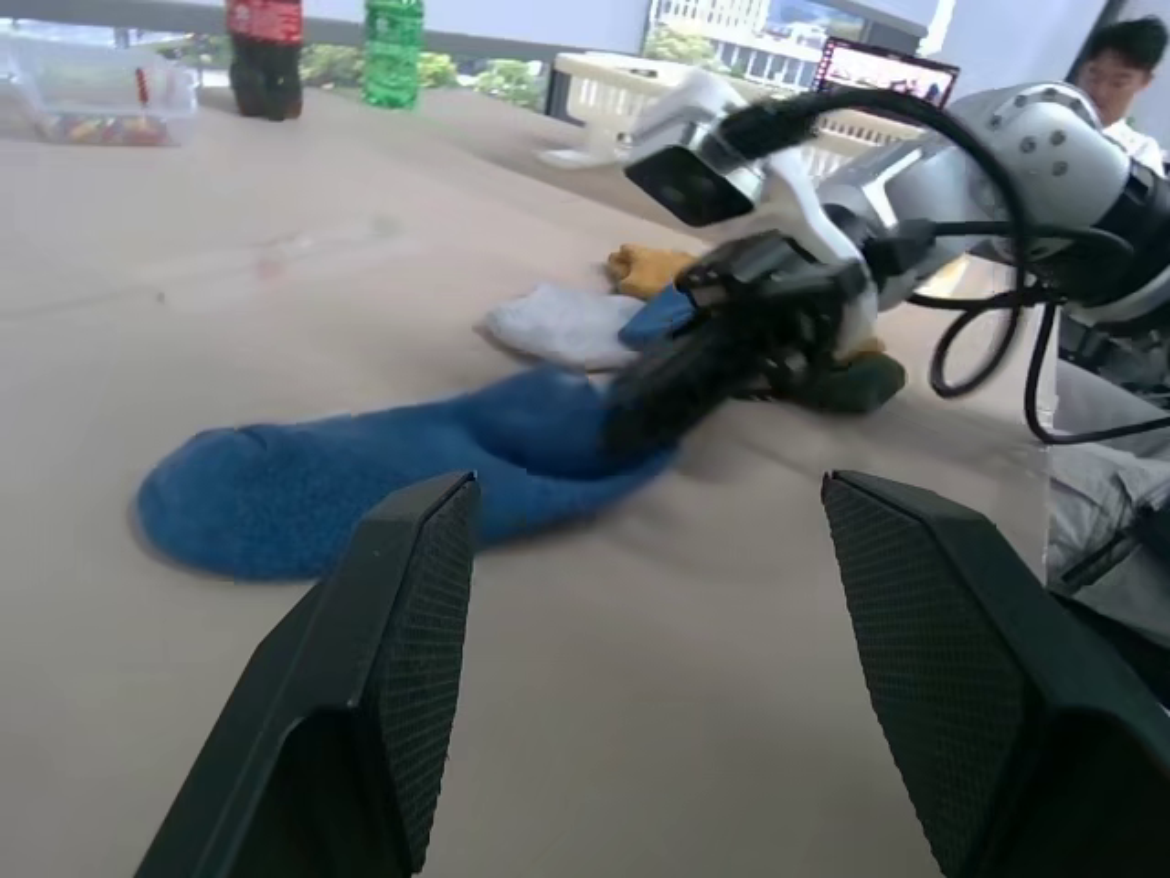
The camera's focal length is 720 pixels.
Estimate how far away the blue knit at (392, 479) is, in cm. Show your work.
Physical size ≈ 14.3 cm
Edges: (142, 526), (597, 441)
Apparent size = √((597 − 142)² + (526 − 441)²) = 463 px
Distance from the camera = focal length × physical size / apparent size = 720 × 14.3 / 463 = 22.2 cm
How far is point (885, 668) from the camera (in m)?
0.09
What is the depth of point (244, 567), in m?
0.19
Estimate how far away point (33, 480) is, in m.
0.20
